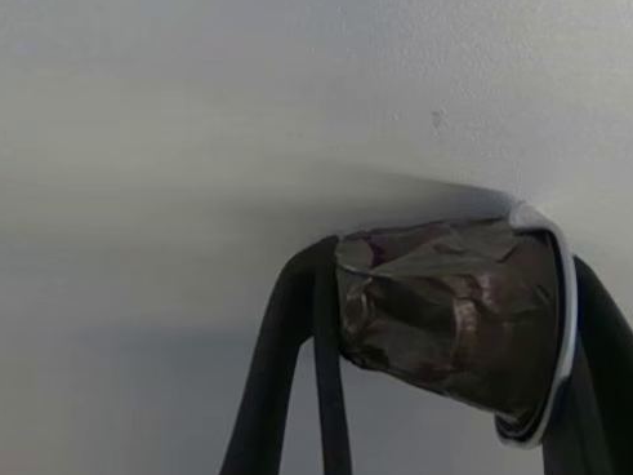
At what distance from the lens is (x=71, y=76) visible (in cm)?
12.5

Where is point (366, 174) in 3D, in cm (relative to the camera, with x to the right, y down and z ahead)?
(0.8, -0.9, 12.7)

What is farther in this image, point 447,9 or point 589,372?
point 447,9

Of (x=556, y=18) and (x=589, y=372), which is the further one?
(x=556, y=18)

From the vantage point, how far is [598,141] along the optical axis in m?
0.125

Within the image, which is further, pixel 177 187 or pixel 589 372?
pixel 177 187

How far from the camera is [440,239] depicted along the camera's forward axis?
0.107 meters

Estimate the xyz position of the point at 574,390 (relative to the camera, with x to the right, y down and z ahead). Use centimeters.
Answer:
(2.8, 1.7, 8.8)

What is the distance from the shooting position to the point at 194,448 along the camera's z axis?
0.460ft

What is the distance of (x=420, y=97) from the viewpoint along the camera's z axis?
0.406ft

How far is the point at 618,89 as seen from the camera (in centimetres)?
12.3

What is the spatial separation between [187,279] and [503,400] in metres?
0.056

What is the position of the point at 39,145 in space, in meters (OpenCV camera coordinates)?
(-0.041, -0.013, 0.127)

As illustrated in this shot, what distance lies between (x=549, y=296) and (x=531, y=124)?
0.037 m

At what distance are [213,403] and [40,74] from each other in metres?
0.057

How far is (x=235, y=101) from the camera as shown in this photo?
12.5cm

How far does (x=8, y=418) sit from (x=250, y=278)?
0.156ft

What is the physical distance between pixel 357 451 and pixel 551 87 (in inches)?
2.62

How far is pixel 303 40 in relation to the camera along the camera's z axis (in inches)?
4.81

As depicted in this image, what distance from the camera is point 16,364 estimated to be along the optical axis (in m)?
0.137
